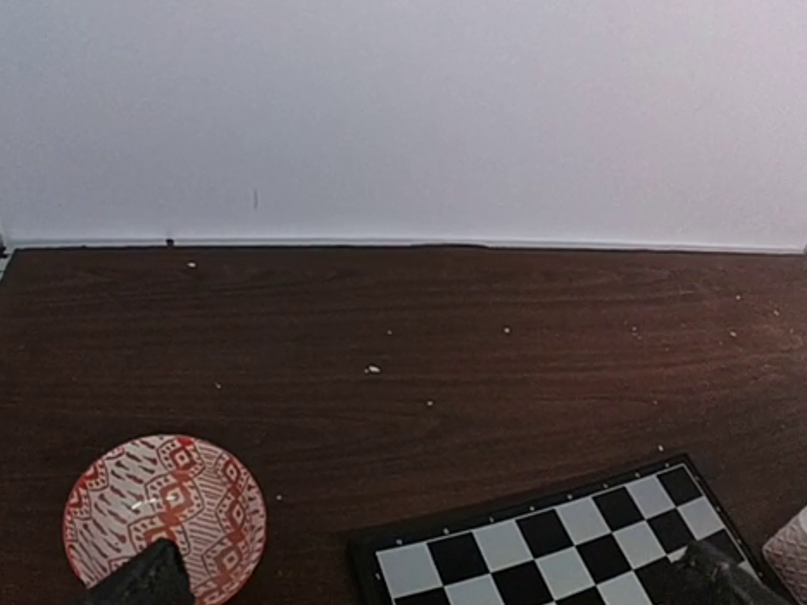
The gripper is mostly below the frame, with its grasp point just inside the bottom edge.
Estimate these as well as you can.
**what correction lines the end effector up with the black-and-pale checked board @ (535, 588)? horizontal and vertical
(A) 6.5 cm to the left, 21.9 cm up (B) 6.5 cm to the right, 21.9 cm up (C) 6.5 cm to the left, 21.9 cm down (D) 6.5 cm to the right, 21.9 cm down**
(D) 6.5 cm to the right, 21.9 cm down

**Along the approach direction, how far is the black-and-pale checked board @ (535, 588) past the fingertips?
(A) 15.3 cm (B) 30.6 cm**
(A) 15.3 cm

